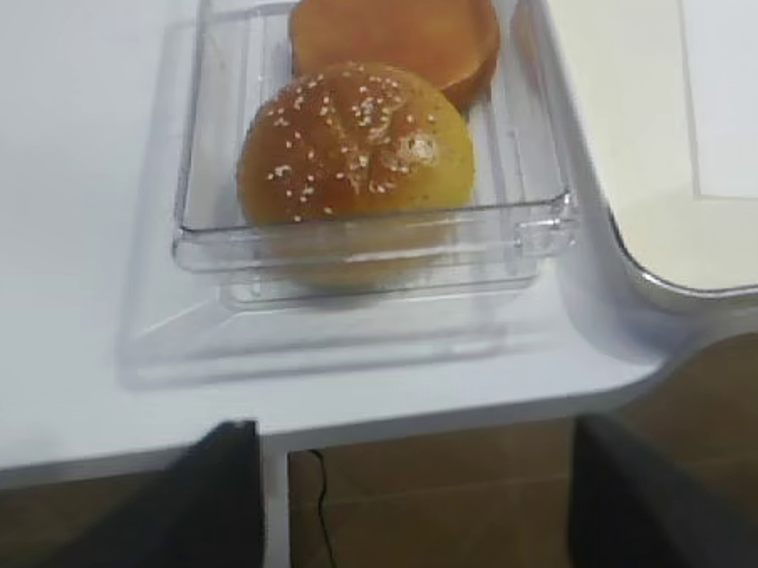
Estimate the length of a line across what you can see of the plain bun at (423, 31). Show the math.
Real size ≈ 9.2 cm
Edge pixels: (298, 3), (496, 48)
Size in the image = √((496 − 298)² + (48 − 3)²) = 203 px
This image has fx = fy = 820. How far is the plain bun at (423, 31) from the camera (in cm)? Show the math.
Distance from the camera = focal length × real size / size in the image = 820 × 9.2 / 203 = 37.2 cm
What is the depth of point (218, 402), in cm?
29.5
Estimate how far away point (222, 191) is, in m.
0.35
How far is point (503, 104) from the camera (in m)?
0.36
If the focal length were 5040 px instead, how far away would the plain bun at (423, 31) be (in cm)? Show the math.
Distance from the camera = focal length × real size / size in the image = 5040 × 9.2 / 203 = 228.4 cm
